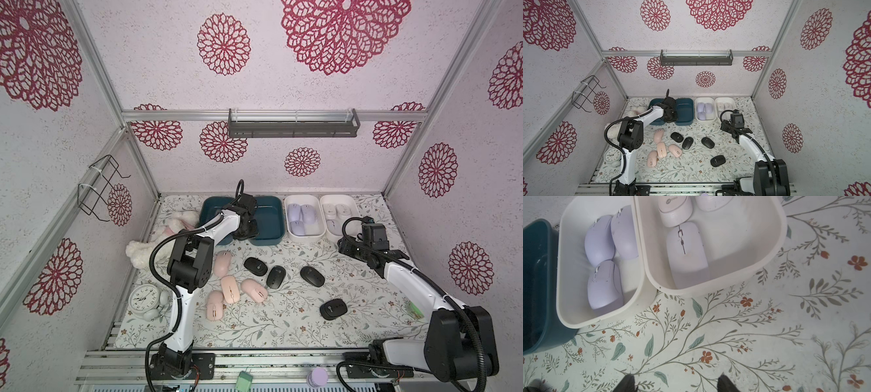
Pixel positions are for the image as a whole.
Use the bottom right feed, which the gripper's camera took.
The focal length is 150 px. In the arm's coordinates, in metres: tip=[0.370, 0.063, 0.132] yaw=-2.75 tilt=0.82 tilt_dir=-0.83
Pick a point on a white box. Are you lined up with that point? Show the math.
White box: at (768, 257)
Going straight down, the gripper lands at: (706, 366)
Gap right in the image ≈ 0.077 m
Gap up in the image ≈ 0.103 m
Image right, in the arm's axes = (cos(yaw), sin(yaw)) = (cos(-2.75), sin(-2.75)) = (-0.924, -0.382)
Image up, in the arm's axes = (-sin(yaw), cos(yaw)) = (0.382, -0.924)
Move = gap right × image right + gap up × image up = 0.077 × (-0.924, -0.382) + 0.103 × (0.382, -0.924) = (-0.032, -0.125) m
Target = tip + move = (0.370, 0.063) + (-0.032, -0.125) = (0.338, -0.062) m
Distance to move = √((-0.032)² + (-0.125)²) = 0.129 m
Lined up (within 0.02 m)? 0.129 ≥ 0.02, so no
